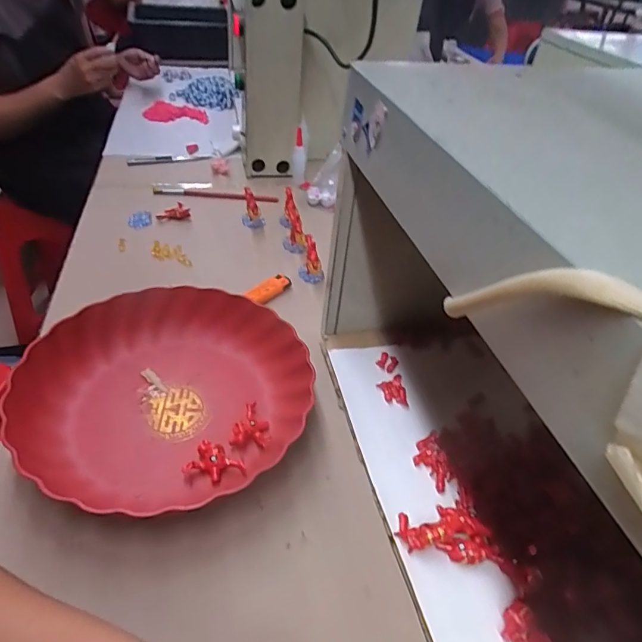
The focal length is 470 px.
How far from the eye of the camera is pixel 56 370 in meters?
0.431

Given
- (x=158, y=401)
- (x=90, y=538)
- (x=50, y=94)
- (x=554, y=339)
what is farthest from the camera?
(x=50, y=94)

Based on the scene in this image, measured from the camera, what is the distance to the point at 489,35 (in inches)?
94.54

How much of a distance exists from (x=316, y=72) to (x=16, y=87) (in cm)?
98.3

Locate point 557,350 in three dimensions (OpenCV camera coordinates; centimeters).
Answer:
(8.6, 1.1, 16.9)

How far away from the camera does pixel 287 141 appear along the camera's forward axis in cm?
78.1

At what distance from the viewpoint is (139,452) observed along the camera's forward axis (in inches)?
15.69

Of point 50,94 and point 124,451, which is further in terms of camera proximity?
point 50,94

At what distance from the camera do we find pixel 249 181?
0.838 metres

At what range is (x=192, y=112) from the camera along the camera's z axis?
115.8 centimetres

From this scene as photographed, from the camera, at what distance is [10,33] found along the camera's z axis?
1.277 meters

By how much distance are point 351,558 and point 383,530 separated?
0.104 feet

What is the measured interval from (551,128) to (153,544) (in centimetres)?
48.6

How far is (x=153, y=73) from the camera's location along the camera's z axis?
4.492 ft

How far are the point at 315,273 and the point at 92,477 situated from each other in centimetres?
33.8

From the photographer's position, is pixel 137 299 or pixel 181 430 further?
pixel 137 299

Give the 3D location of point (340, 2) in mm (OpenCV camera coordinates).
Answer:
(29, -478, 700)

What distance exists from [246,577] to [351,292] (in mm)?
273

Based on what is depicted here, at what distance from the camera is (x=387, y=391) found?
44.7 centimetres

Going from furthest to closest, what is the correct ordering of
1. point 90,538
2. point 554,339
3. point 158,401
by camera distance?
point 158,401 > point 90,538 > point 554,339

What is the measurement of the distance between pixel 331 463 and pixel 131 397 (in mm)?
198

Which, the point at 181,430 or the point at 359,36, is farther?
the point at 359,36

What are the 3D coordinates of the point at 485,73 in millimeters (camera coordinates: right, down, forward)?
(122, -184, 348)
